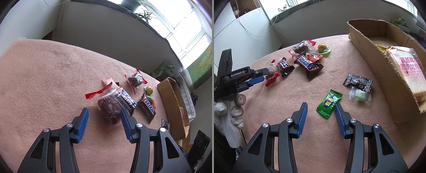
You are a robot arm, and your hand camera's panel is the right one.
(1) How far away from the viewer does the spot at pixel x=271, y=58 sit? Measure in cm.
Solution: 30.2 centimetres
(2) How far does the camera sit from the yellow candy @ x=322, y=48? Measure in cm.
Solution: 20.5 centimetres
(3) Depth-wise, the black packet @ x=359, y=82 or the open cardboard box @ x=371, y=45: which comes first?
Solution: the open cardboard box
